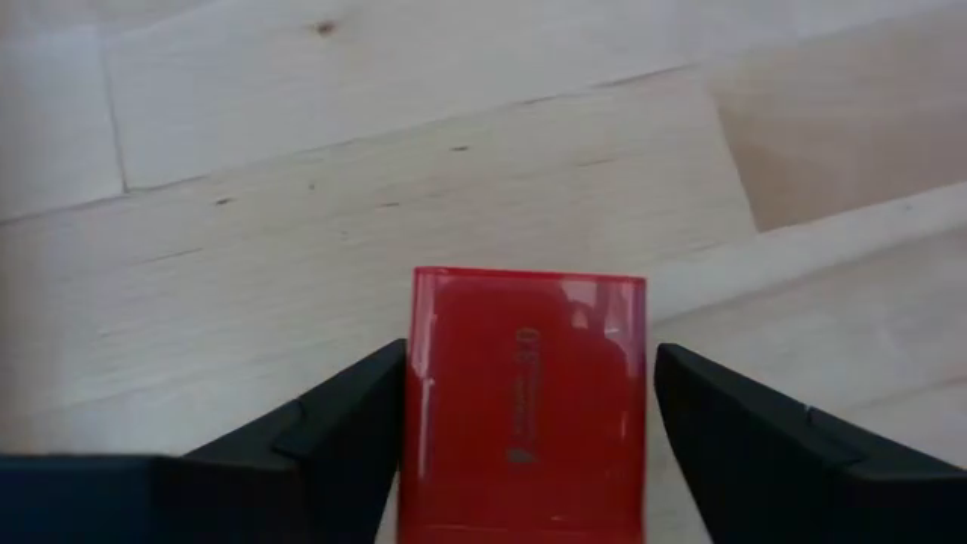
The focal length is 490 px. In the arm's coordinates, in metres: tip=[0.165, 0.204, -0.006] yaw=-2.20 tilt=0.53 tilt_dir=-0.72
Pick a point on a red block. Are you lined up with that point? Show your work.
Red block: pixel (525, 448)
Where the gripper would land: (533, 362)
Offset right in the image ~ -0.005 m
Offset up in the image ~ -0.015 m
Image right, in the arm's axes = (cos(yaw), sin(yaw)) = (cos(-2.20), sin(-2.20)) = (-0.589, -0.808)
Image up, in the arm's axes = (-sin(yaw), cos(yaw)) = (0.808, -0.589)
Move = offset right * image right + offset up * image up = -0.005 * (-0.589, -0.808) + (-0.015) * (0.808, -0.589) = (-0.009, 0.013) m
Goal = tip + move = (0.165, 0.204) + (-0.009, 0.013) = (0.156, 0.217) m
Distance to move = sqrt((-0.009)**2 + 0.013**2) = 0.016 m
Lined up (within 0.02 m)? 0.016 < 0.02, so yes
